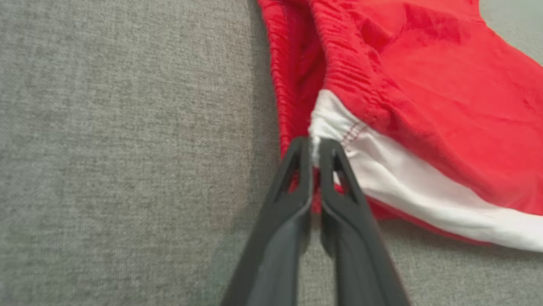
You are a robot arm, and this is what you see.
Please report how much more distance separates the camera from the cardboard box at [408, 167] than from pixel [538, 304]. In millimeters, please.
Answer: Not in view.
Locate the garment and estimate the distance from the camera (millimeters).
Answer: [457, 99], 204 mm
